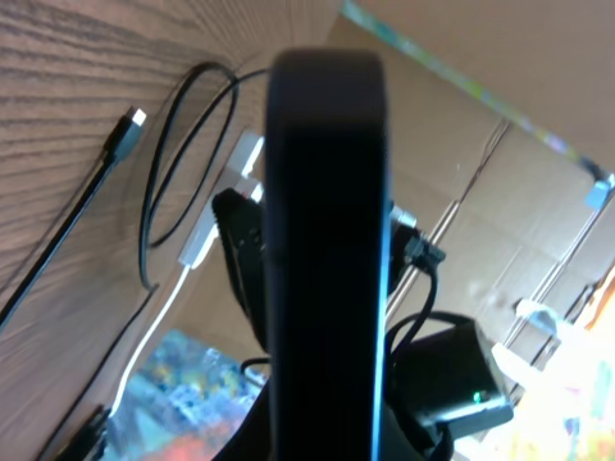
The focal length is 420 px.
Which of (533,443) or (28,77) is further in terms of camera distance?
(533,443)

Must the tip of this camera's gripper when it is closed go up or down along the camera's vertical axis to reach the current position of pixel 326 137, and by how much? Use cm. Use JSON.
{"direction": "up", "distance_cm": 4.4}

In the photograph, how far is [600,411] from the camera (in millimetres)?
1061

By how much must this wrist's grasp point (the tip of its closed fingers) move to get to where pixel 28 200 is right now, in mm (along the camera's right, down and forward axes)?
(-117, -46, 79)

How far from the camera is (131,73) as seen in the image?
0.650 feet

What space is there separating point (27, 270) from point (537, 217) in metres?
1.013

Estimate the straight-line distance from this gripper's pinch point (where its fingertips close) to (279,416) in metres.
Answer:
0.038

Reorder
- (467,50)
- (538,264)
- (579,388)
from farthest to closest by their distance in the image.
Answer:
1. (579,388)
2. (538,264)
3. (467,50)

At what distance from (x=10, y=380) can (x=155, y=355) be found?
862 mm

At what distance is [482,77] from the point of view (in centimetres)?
80.0

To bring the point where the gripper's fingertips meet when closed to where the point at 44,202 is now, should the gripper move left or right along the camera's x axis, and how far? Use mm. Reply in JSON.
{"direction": "left", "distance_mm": 119}

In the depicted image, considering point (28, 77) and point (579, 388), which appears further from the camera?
point (579, 388)

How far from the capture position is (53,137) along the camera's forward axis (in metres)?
0.168

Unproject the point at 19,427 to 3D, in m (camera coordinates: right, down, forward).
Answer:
(-0.212, 0.146, 0.315)

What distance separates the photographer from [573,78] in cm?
61.3

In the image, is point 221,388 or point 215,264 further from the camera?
point 221,388

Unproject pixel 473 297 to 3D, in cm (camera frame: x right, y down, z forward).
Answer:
(40.9, 16.6, 100.4)

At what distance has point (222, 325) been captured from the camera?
3.432 feet

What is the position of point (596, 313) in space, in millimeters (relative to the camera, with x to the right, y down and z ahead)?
(724, 207, 999)

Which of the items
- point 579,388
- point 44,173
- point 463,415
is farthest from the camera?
point 579,388

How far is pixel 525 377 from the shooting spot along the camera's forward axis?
1042 mm

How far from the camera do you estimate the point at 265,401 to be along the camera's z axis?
0.070 metres

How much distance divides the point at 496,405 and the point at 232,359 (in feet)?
2.918

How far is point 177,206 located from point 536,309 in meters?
0.934

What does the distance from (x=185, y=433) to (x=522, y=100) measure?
112.7cm

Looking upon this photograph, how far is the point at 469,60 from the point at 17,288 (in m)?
0.793

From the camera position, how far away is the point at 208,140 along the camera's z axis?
0.400 metres
